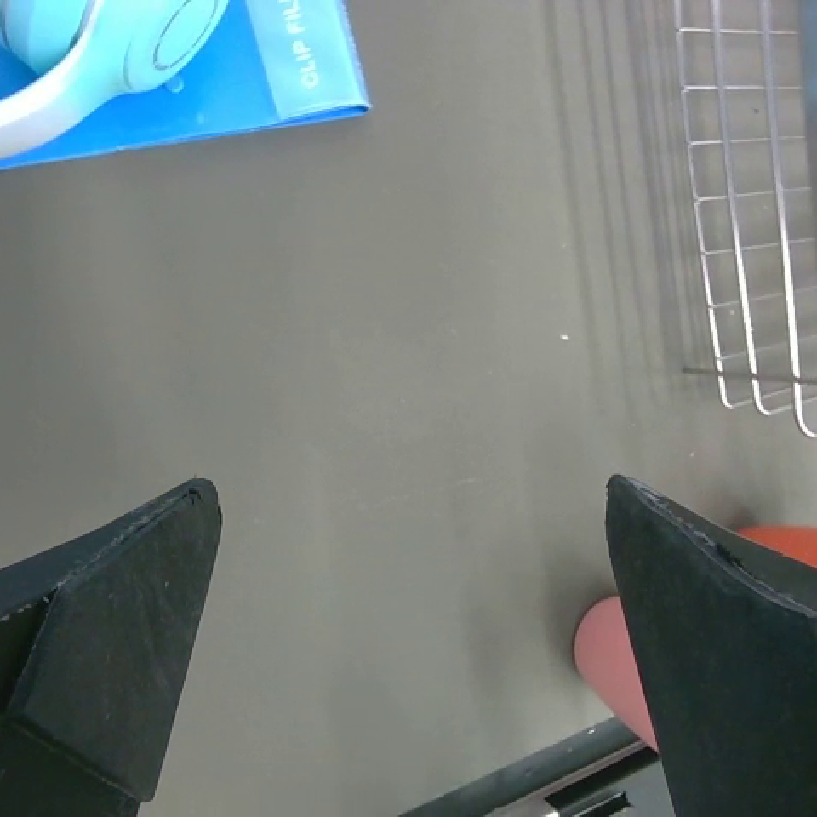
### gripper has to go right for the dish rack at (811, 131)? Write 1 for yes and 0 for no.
1

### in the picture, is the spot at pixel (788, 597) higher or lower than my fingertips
In the picture, the spot at pixel (788, 597) appears lower than the fingertips.

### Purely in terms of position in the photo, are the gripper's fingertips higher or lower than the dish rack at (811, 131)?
The gripper's fingertips are lower in the photo.

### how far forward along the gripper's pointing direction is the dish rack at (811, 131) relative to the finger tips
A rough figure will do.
Close to 8 inches.

